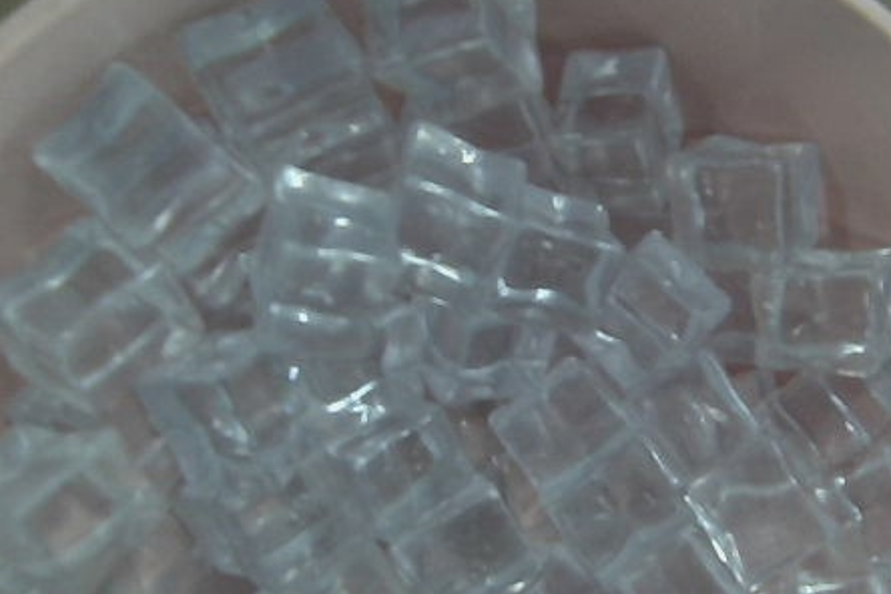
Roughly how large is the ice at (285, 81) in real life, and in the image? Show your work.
Actual size ~ 3.2 cm
Edge pixels: (247, 1), (329, 175)
Apparent size = sqrt((329 - 247)**2 + (175 - 1)**2) = 192 px
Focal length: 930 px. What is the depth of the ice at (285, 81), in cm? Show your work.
Distance from the camera = focal length * actual size / apparent size = 930 * 3.2 / 192 = 15.5 cm
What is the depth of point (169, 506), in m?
0.17
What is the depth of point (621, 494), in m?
0.19
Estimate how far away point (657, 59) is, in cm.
17.5
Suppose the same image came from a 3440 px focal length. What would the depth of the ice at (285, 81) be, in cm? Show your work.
Distance from the camera = focal length * actual size / apparent size = 3440 * 3.2 / 192 = 57.3 cm
